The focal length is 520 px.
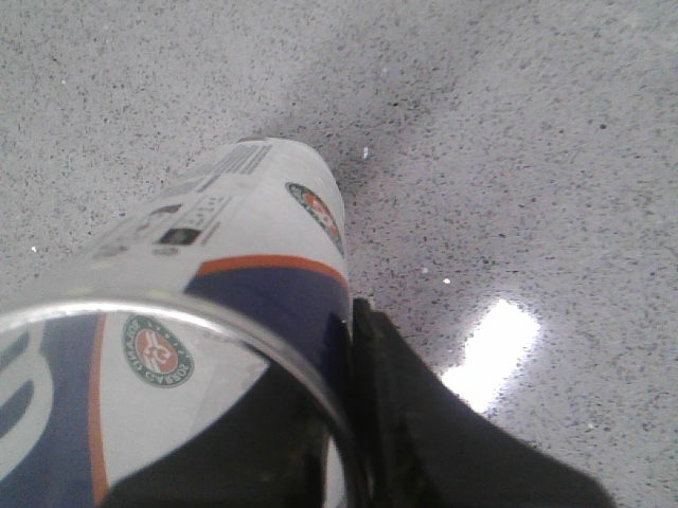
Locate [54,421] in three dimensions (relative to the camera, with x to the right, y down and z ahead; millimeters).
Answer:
(-69, 46, 127)

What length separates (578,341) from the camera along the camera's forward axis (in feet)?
0.92

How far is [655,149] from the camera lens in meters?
0.29

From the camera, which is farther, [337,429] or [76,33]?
[76,33]

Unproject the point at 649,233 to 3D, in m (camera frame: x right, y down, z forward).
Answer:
(0.168, 0.002, 0.284)

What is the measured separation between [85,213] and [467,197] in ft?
0.78

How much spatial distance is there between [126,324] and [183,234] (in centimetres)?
4.9

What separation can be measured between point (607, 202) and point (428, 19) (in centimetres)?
15.0

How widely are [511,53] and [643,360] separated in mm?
186

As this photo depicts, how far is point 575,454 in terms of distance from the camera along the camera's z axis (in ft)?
0.90

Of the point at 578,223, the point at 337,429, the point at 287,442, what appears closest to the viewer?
the point at 287,442

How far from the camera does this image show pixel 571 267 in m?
0.29

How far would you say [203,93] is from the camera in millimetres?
333

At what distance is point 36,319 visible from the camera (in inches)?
3.43

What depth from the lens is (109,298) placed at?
8.4cm

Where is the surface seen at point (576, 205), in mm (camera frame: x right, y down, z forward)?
(132, -14, 291)

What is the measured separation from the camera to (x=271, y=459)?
6.3cm

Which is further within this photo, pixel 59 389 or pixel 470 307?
pixel 470 307

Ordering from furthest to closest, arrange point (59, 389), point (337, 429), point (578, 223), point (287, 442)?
point (578, 223), point (59, 389), point (337, 429), point (287, 442)

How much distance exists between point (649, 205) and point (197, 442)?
0.29m

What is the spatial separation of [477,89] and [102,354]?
252 millimetres

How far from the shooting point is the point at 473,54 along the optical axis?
0.31 m

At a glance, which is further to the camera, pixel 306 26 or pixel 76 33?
pixel 76 33
